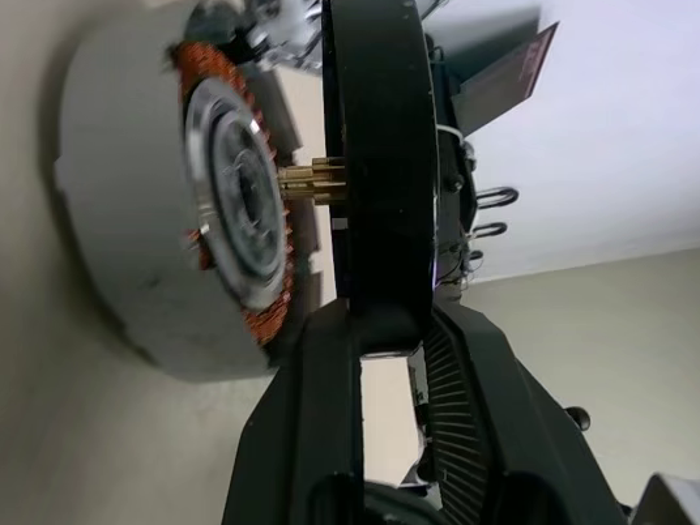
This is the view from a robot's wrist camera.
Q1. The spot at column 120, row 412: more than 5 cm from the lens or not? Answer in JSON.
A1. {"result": true}

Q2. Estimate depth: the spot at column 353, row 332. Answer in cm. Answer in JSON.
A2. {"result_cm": 8.5}

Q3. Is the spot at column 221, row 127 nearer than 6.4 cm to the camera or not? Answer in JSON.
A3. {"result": false}

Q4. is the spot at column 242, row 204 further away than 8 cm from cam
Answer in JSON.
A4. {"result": true}

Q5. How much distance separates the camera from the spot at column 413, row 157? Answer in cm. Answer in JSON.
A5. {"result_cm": 7.9}

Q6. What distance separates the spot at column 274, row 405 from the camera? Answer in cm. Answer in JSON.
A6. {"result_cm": 7.0}

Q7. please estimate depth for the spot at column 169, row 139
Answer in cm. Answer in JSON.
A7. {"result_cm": 8.9}

